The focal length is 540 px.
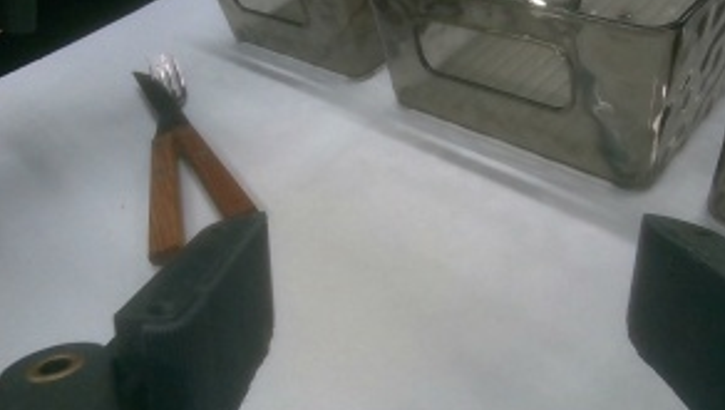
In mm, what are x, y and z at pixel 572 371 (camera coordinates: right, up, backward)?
(71, -56, -177)

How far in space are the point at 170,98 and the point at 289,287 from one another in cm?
19.4

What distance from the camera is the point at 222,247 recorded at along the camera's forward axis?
0.085 m

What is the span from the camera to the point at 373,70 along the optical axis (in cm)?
34.4

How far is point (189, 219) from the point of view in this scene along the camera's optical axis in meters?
0.285

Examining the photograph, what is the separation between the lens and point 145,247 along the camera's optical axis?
279 mm

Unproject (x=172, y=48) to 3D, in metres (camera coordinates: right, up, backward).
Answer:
(-0.151, 0.125, -0.444)

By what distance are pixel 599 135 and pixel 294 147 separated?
16.4 cm

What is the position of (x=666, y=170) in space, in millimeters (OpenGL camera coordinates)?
(133, 15, -226)

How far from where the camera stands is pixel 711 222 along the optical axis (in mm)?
203

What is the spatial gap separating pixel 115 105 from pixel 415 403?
0.318m

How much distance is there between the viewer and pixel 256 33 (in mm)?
396

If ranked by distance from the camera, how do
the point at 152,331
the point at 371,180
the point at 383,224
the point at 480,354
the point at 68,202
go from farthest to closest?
the point at 68,202, the point at 371,180, the point at 383,224, the point at 480,354, the point at 152,331

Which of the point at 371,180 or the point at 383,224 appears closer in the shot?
the point at 383,224

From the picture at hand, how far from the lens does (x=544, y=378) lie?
178mm

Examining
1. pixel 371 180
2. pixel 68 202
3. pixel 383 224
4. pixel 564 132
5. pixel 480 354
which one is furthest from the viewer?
pixel 68 202

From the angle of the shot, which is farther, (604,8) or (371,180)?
(604,8)

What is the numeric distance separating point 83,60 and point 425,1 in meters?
0.348

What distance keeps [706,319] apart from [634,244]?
0.139 metres

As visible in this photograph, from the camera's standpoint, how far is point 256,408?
0.651ft

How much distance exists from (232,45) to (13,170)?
17.0cm

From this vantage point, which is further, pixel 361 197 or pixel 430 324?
pixel 361 197

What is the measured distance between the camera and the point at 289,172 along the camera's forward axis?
0.962ft
